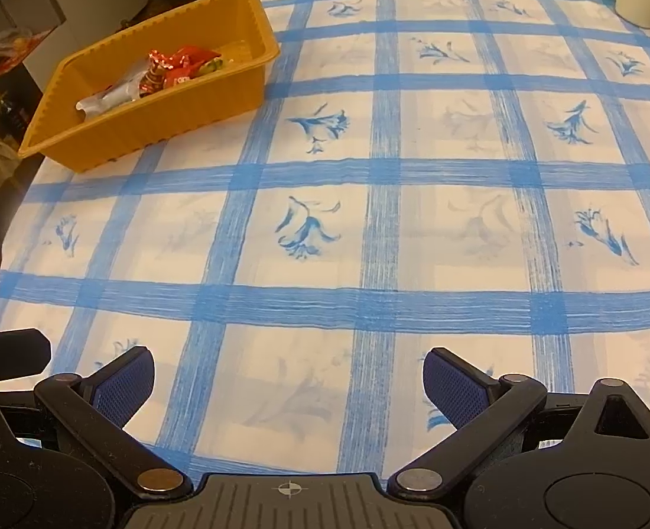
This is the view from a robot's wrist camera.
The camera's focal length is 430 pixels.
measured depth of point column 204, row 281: 30.7 cm
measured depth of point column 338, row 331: 27.1 cm
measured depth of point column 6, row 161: 134.7 cm
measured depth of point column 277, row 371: 26.2 cm
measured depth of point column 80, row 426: 6.7 cm
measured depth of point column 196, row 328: 28.8 cm
